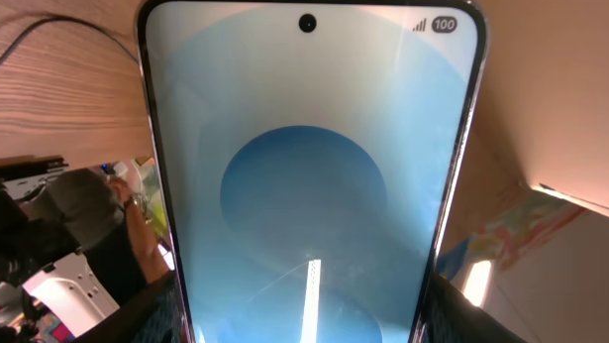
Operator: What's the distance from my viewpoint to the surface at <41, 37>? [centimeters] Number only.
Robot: 32.4
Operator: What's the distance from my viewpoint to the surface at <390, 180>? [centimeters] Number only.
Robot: 7.9
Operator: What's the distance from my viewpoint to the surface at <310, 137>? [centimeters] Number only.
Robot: 7.6
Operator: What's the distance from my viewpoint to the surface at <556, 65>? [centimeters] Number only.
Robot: 48.4
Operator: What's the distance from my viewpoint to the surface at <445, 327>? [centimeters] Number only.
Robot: 7.2
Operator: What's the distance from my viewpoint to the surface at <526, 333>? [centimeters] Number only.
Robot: 225.1
